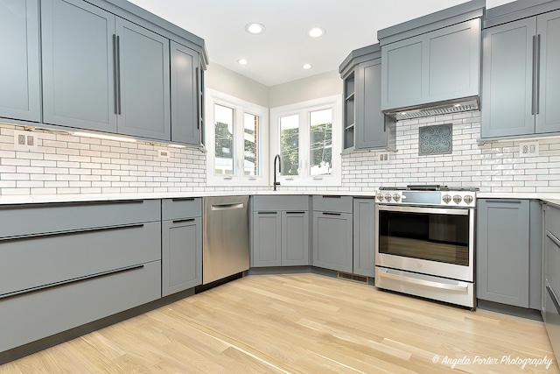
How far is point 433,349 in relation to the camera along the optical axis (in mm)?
1838

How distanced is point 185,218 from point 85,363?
124 cm

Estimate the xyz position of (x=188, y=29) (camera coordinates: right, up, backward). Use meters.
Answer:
(-0.94, 1.62, -2.99)

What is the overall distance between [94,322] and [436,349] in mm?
2337

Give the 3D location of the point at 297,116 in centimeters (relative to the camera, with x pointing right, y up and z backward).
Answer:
(27, 106, -439)

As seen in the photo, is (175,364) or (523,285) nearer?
(175,364)

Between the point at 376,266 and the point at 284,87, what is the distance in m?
2.95

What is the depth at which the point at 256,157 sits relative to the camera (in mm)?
4484

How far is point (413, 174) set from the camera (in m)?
3.33

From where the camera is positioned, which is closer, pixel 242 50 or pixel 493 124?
pixel 493 124

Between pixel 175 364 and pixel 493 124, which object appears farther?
pixel 493 124

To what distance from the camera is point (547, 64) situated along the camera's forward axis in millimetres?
2355

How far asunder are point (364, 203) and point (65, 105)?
275 cm

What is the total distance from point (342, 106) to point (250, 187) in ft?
5.61

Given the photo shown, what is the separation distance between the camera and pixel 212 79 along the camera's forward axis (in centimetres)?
376

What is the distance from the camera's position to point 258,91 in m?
4.45

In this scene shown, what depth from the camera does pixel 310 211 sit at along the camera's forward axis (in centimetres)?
349

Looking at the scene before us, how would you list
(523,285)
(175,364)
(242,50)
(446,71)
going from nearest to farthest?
(175,364) → (523,285) → (446,71) → (242,50)

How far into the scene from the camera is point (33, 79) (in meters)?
1.92

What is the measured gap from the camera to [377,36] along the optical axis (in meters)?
2.99

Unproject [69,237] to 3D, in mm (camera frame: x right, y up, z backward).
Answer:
(-1384, -334, -1904)

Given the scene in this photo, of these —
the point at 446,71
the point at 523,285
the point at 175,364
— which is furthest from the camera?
the point at 446,71

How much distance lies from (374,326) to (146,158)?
260 cm
